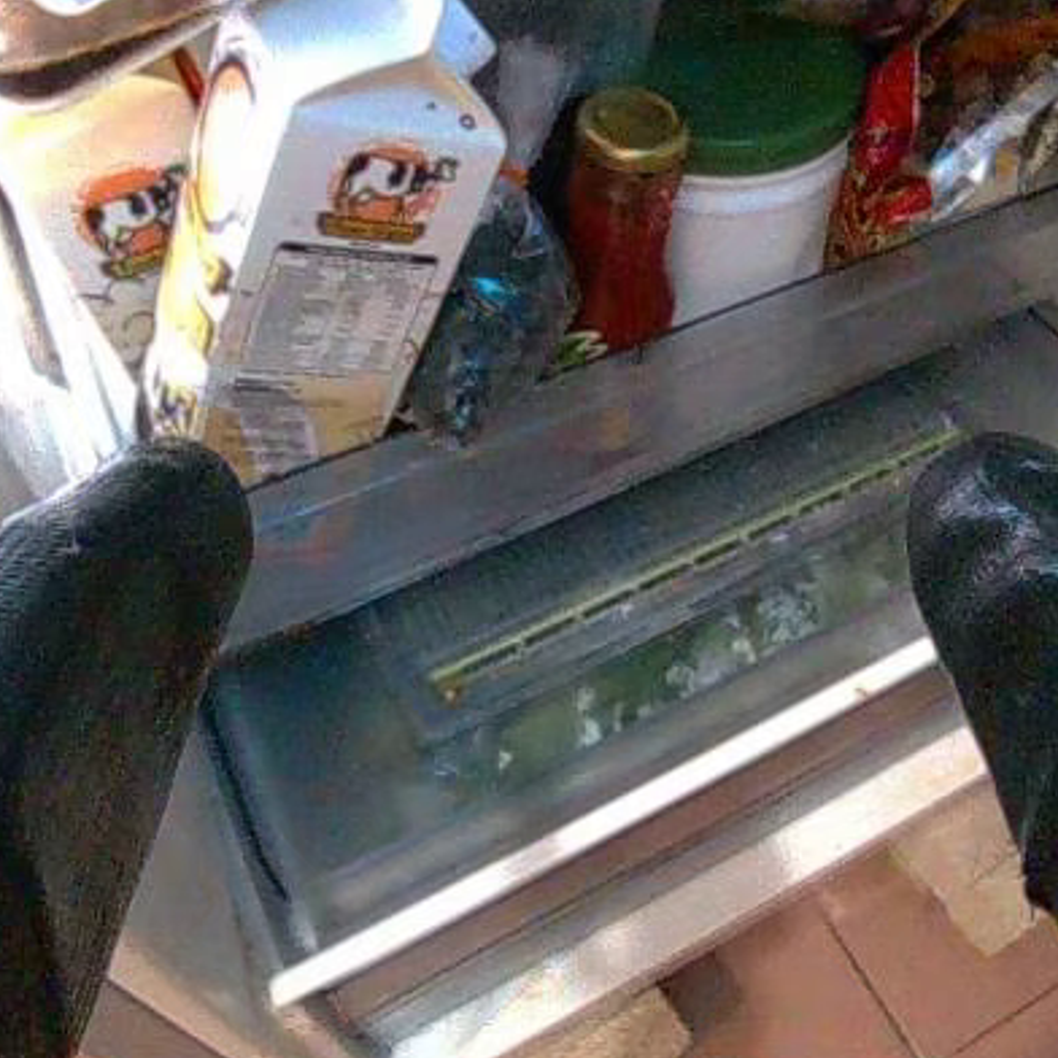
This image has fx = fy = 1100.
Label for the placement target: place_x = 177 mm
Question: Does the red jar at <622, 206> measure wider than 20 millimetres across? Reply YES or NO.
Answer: YES

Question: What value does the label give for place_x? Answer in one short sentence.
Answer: The label gives place_x as 177 mm.

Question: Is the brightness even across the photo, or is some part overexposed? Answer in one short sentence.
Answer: The brightness is uneven, with the upper-left area overexposed by strong light.

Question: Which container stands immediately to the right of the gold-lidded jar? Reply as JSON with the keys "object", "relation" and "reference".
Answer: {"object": "white tub with a green lid", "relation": "next to", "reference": "gold-lidded jar"}

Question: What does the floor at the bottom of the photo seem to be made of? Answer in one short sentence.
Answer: The floor seems to be made of reddish-brown tiles.

